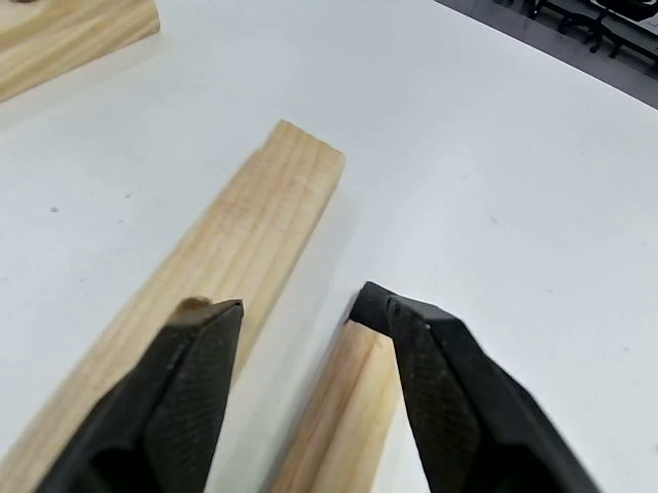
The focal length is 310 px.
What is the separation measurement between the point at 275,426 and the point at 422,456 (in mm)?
48

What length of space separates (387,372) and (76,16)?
0.241 metres

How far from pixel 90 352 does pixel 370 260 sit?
106 millimetres

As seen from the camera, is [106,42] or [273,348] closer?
[273,348]

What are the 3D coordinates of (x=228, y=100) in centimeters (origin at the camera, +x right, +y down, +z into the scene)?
(-5.3, -9.6, 17.4)

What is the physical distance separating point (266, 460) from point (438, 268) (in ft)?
0.347

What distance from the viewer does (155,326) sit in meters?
0.099

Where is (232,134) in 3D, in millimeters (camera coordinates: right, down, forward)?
(-47, -72, 162)

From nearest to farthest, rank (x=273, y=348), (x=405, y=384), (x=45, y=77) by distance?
(x=405, y=384) → (x=273, y=348) → (x=45, y=77)

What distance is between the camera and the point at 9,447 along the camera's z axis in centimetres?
8.8

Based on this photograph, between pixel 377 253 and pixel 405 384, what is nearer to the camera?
pixel 405 384

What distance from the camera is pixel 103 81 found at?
0.551 ft

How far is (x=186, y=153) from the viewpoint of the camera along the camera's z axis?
0.493ft

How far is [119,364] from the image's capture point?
0.092 metres

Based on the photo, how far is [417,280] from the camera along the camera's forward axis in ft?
0.463

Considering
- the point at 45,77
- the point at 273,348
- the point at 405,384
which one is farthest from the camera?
the point at 45,77

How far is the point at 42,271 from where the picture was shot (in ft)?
0.372

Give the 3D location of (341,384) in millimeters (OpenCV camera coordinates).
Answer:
(6, 39, 107)

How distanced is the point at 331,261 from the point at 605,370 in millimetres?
130

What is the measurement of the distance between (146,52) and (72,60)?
0.128 feet

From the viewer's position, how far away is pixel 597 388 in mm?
131

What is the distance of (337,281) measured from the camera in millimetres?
134

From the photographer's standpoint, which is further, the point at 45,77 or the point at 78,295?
the point at 45,77
